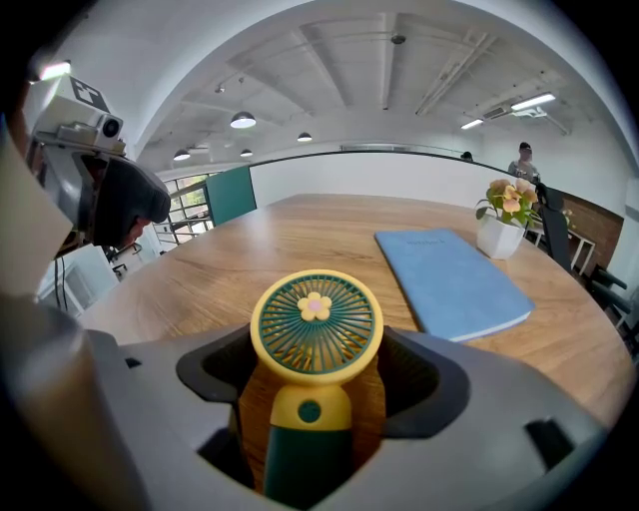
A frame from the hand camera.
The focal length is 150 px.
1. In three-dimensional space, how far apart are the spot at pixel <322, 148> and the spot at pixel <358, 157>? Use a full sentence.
The straight-line distance between the spot at pixel <322, 148> and the spot at pixel <358, 157> is 552.1 centimeters.
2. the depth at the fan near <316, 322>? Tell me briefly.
The fan near <316, 322> sits 9.5 centimeters from the camera.
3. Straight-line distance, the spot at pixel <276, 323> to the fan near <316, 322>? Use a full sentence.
In the real scene, the spot at pixel <276, 323> and the fan near <316, 322> are separated by 2.8 centimeters, point to point.
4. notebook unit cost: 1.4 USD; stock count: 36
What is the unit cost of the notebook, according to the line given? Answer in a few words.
1.4 USD
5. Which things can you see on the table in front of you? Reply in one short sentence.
I can see a yellow and green handheld fan, a blue notebook and a potted plant with flowers.
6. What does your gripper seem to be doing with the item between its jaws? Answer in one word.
Grasping
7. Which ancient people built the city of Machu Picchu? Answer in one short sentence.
The Inca built Machu Picchu in the 15th century.
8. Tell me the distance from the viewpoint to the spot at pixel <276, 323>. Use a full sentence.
By my estimate, the spot at pixel <276, 323> is 9.7 centimeters from the camera.
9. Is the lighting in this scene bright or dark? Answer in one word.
Bright
